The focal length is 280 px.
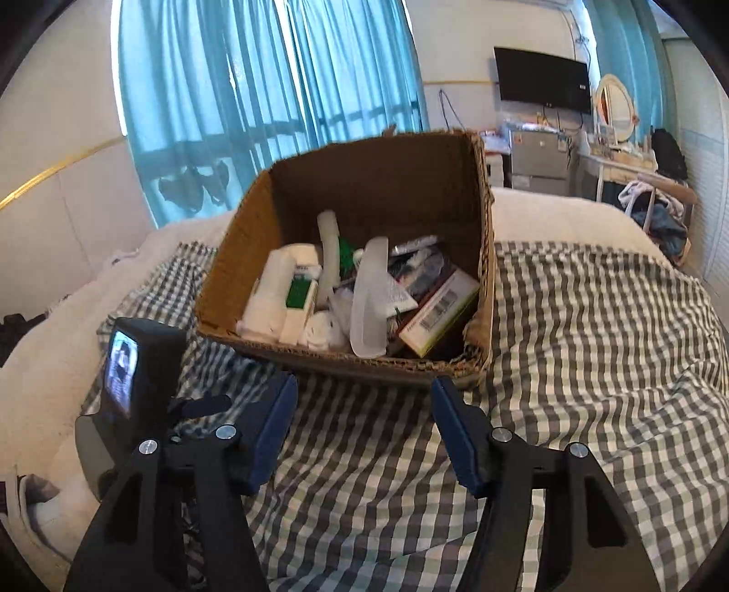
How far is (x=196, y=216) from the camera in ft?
3.515

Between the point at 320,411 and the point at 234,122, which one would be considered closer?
the point at 320,411

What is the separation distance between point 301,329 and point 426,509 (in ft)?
0.640

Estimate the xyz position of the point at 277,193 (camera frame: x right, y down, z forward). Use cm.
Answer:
(-11.3, -14.7, 33.5)

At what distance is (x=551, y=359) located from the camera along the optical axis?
0.218m

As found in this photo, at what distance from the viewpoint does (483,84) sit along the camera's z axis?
1.324 m

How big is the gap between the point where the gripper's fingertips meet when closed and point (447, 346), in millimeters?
93

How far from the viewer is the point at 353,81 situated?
1.619 meters

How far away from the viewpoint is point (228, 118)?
1.073 metres

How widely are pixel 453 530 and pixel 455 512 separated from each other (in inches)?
0.53

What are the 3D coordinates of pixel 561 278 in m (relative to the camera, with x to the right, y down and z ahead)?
(0.221, -0.030, 0.259)

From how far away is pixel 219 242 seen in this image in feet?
1.751

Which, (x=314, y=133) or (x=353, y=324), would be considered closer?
(x=353, y=324)

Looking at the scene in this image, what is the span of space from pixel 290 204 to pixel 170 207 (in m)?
0.945

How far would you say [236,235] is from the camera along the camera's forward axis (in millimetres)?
288

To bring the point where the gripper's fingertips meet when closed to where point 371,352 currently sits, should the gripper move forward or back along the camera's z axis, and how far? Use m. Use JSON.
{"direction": "forward", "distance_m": 0.051}

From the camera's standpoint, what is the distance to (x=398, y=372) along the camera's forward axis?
0.182 meters

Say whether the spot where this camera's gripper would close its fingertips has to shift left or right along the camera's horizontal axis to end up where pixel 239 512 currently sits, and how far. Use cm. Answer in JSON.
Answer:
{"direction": "left", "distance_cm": 3.0}

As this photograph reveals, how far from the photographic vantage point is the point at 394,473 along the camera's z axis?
0.193 metres

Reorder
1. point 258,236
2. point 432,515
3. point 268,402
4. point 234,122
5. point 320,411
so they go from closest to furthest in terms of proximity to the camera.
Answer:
point 268,402, point 432,515, point 320,411, point 258,236, point 234,122

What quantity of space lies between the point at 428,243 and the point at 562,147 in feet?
5.471

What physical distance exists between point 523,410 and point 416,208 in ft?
0.863

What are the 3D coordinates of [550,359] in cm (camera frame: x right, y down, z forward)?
(17.4, 5.1, 21.9)

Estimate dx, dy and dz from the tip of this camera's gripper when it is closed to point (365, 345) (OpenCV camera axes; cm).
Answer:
(-0.1, -1.0, 5.3)

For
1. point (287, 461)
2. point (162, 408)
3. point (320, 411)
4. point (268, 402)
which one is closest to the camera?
point (268, 402)

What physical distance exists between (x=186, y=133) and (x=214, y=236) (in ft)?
2.679
